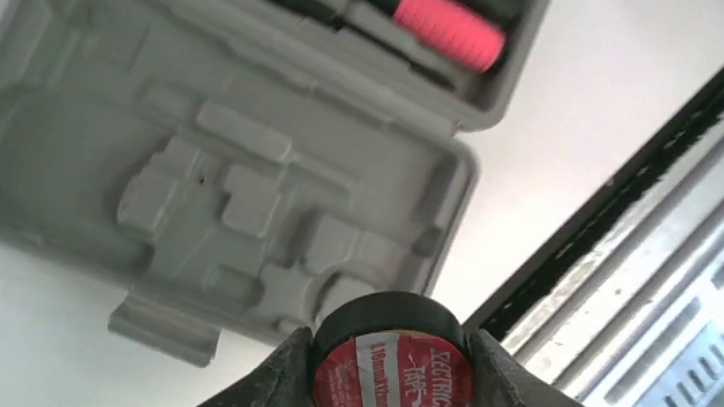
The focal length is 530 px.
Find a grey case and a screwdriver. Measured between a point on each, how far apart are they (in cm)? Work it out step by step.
Grey case: at (175, 138), depth ≈ 23.2 cm
Screwdriver: at (433, 16), depth ≈ 24.5 cm
Offset in the image plane ≈ 13.0 cm
Depth offset = 24.5 − 23.2 = 1.3 cm
Distance = √(offset in the image plane² + depth offset²) = √(13.0² + 1.3²) = 13.1 cm
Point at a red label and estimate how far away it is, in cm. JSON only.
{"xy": [388, 387], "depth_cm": 13.3}
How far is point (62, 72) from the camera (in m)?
0.220
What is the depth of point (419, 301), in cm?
13.1
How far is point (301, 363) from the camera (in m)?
0.123
